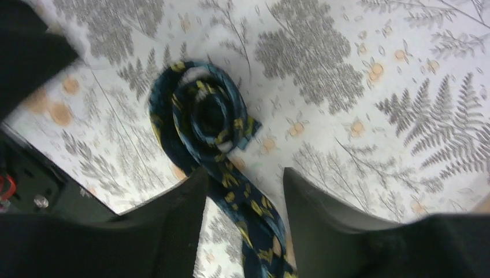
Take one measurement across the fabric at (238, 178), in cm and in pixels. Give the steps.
Real size: about 21.8 cm
Edge pixels: (168, 68), (285, 253)
Apparent size = sqrt((285 - 168)^2 + (253 - 68)^2) = 219 px
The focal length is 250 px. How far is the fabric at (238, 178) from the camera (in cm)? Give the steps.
Distance from the camera = focal length * real size / apparent size = 250 * 21.8 / 219 = 24.9 cm
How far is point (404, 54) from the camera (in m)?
0.242
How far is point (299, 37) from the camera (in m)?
0.253
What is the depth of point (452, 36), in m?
0.234
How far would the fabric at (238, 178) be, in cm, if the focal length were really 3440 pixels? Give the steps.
Distance from the camera = focal length * real size / apparent size = 3440 * 21.8 / 219 = 342.4 cm
